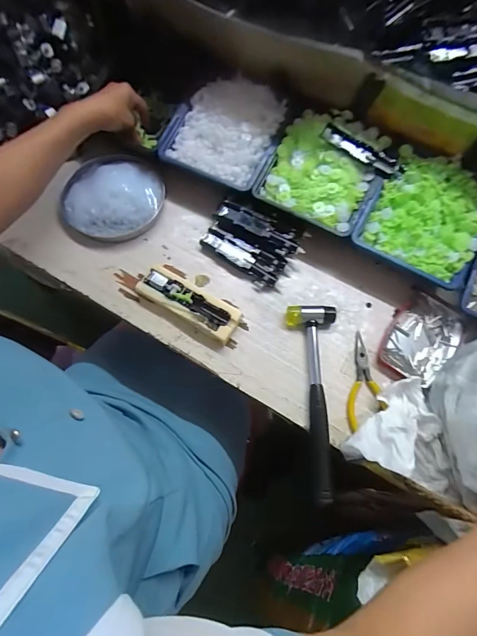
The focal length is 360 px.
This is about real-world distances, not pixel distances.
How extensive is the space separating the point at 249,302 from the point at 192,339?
9.2 centimetres

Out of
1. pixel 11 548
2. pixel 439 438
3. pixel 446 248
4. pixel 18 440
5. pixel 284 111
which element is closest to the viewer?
pixel 11 548

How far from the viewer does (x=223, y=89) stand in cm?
51.8

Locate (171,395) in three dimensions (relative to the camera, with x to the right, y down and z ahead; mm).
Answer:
(-110, 128, 596)

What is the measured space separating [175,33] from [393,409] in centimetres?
58.6

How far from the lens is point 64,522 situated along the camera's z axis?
0.201 meters

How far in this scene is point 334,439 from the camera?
1.415 ft

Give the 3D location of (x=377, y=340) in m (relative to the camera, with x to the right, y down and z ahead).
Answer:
(0.183, 0.029, 0.477)

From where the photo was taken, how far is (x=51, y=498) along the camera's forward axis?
0.210 meters

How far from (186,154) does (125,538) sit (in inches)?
18.13

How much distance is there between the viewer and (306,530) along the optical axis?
85.0 centimetres

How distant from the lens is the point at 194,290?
47.1cm

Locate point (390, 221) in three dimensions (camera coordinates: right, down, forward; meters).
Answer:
(0.198, -0.126, 0.474)

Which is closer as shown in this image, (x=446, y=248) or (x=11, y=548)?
(x=11, y=548)

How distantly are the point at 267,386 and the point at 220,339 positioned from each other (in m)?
0.083

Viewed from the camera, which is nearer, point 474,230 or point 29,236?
point 474,230

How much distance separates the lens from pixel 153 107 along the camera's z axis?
0.590 meters

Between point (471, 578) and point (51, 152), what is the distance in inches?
23.62

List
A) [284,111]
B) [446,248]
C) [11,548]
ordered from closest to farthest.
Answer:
[11,548] < [446,248] < [284,111]

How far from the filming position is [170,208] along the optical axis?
54.3 cm

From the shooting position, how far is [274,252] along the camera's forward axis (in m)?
0.495

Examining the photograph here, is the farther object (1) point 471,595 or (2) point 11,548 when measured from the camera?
(1) point 471,595

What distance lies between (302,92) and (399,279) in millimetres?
297
